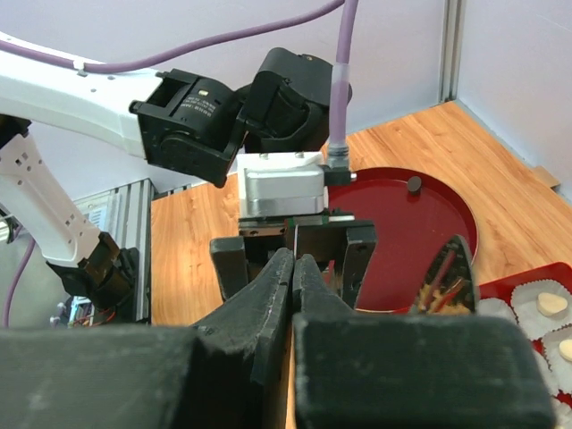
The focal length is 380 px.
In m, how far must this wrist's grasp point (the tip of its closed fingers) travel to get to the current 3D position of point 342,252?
0.112

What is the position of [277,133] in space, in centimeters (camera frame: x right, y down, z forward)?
(-0.6, -5.9, 28.1)

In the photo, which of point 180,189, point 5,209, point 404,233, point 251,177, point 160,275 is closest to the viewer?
point 251,177

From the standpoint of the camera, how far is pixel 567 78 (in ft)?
1.795

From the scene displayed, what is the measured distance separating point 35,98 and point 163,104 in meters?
0.106

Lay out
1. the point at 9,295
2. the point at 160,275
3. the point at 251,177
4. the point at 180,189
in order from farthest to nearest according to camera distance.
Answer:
1. the point at 180,189
2. the point at 9,295
3. the point at 160,275
4. the point at 251,177

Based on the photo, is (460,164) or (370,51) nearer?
(460,164)

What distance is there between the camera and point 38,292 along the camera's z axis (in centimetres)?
73.2

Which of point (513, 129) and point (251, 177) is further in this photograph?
point (513, 129)

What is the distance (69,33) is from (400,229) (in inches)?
25.57

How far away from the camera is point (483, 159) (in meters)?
0.704

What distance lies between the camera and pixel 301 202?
0.203 metres

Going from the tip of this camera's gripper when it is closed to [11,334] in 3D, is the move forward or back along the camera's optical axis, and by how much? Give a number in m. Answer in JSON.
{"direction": "back", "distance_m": 0.114}

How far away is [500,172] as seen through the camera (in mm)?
671

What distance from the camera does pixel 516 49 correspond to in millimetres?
636

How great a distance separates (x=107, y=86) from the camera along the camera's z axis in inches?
12.34

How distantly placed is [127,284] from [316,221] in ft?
1.683

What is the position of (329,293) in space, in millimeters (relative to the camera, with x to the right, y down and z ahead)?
(11, 20, 99)

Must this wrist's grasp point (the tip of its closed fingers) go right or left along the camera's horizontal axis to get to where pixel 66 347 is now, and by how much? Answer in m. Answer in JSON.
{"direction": "left", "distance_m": 0.023}

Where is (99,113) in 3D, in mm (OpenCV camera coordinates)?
(-148, -80, 314)

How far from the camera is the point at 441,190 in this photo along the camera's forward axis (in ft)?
2.168

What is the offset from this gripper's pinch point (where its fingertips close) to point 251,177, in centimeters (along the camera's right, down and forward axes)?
(-2.1, -3.6, 4.7)

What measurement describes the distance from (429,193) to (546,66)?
271mm

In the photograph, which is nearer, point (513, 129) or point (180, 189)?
point (513, 129)

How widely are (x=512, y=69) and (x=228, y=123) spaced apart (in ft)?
2.007

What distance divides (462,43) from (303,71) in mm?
686

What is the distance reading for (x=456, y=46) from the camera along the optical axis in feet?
2.607
